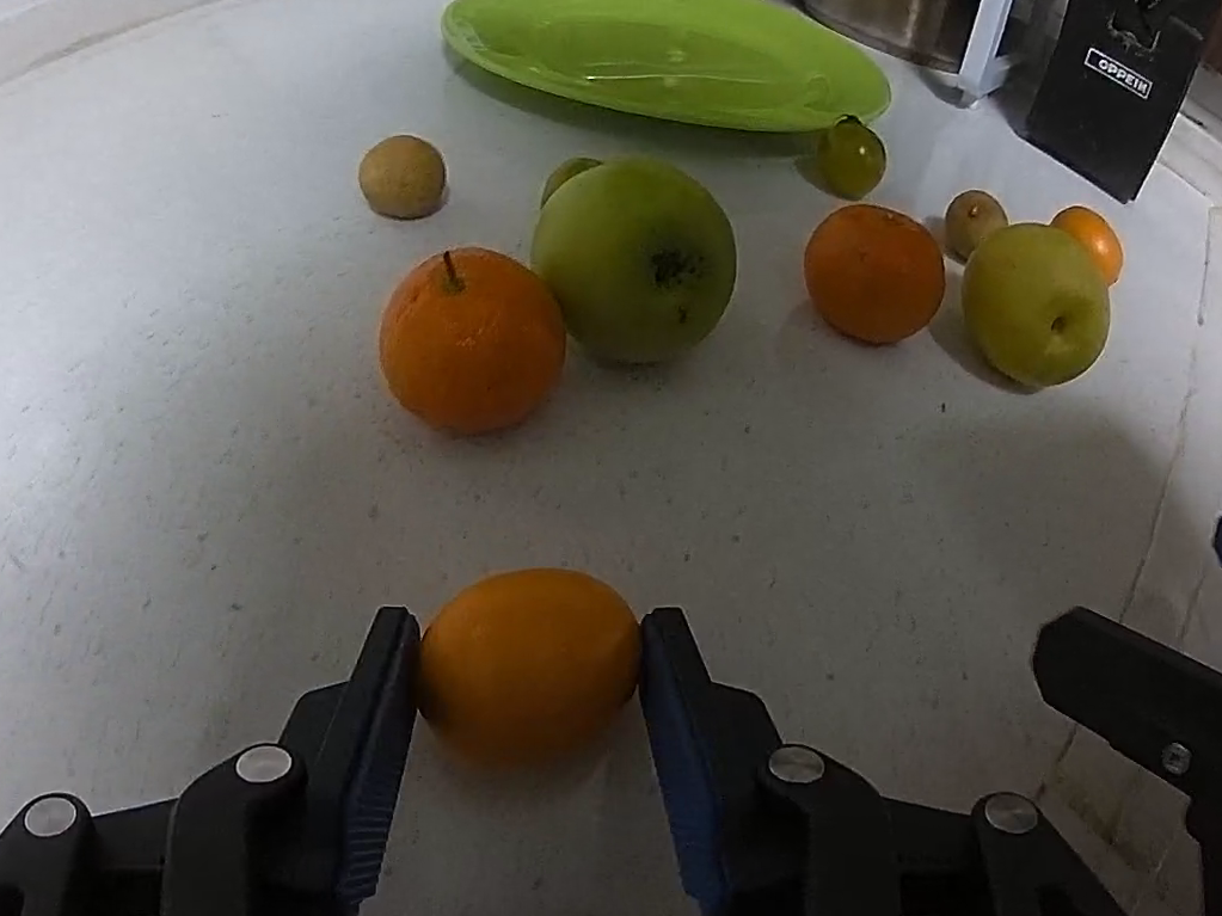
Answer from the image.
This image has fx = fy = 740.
1. If the arm must approach the black knife block at (x=1104, y=47) from the side without crossing over the orange at (x=473, y=327) in the image, should it come from the right or left?
A) left
B) right
B
2. If you widened the canvas to add room next to the orange at (x=473, y=327) on the side away from the black knife block at (x=1104, y=47), which edge would you extend, right or left?
A) right
B) left
B
3. Would a student be correct in claiming the camera is closer to the orange at (x=473, y=327) than to the black knife block at (x=1104, y=47)?
A) no
B) yes
B
